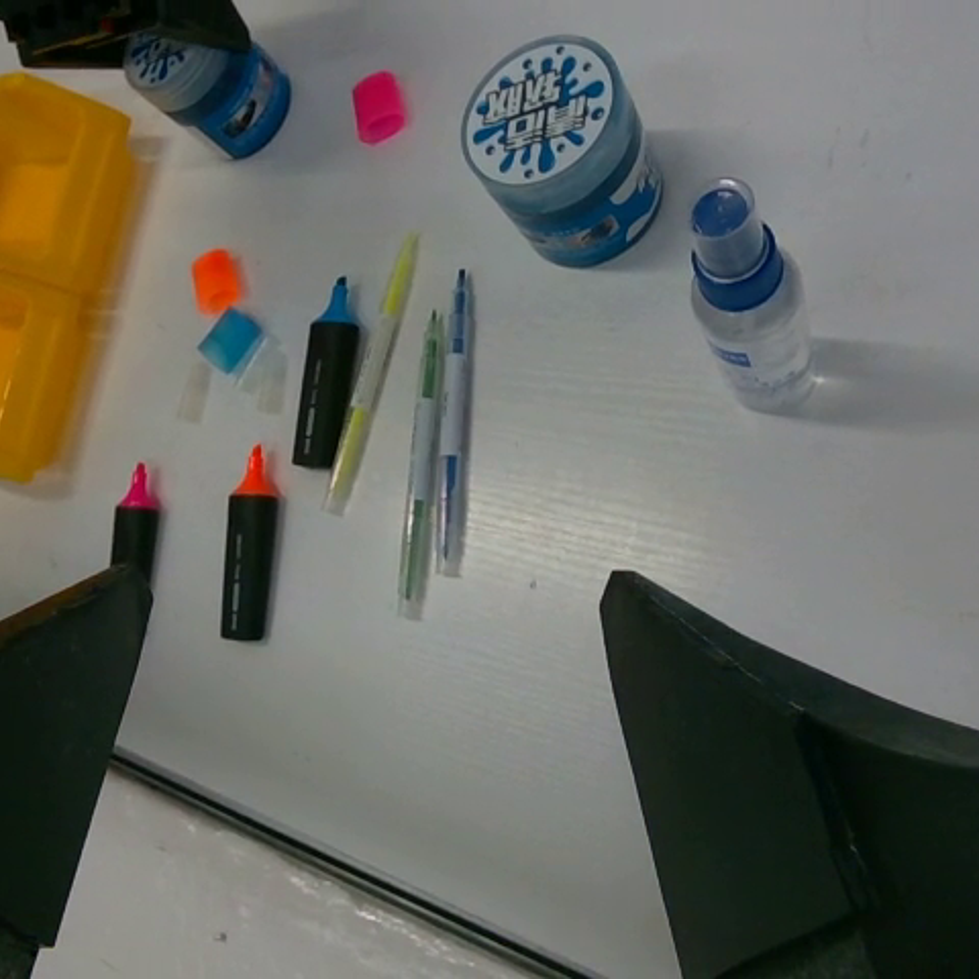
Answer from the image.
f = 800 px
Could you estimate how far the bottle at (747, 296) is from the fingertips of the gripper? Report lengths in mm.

144 mm

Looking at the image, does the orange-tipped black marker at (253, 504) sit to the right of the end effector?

no

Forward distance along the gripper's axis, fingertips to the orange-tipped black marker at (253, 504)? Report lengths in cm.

16.9 cm

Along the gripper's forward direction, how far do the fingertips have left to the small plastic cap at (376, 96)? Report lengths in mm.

345 mm

